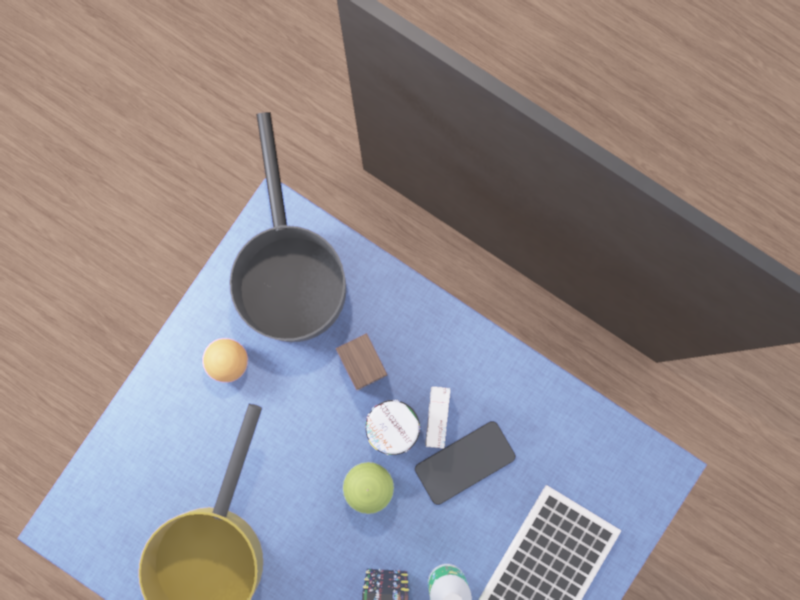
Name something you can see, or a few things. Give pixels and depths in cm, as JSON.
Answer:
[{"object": "ball", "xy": [225, 360], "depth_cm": 165.6}, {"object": "pot", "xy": [207, 543], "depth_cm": 169.4}]

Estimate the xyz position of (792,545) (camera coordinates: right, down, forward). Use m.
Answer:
(0.910, 0.569, 2.598)

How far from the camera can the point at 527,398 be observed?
1718mm

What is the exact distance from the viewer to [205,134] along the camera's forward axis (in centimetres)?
268.2

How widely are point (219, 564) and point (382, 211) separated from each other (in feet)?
3.846

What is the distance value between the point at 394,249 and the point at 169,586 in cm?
116.4

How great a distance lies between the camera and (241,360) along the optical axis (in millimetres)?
1670

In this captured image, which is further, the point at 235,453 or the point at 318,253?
the point at 318,253

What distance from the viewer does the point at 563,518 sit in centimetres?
168.8

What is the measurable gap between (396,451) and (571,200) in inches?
18.99

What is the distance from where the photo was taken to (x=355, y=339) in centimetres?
165.3

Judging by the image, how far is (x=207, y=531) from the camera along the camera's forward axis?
1696 mm

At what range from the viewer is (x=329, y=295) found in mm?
1727

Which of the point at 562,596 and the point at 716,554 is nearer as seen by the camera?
the point at 562,596

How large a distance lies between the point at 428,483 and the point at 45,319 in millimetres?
1311

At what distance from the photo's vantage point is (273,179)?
1.639 metres

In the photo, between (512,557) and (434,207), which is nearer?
(512,557)

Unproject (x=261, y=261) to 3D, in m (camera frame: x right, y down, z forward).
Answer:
(-0.214, -0.060, 1.732)
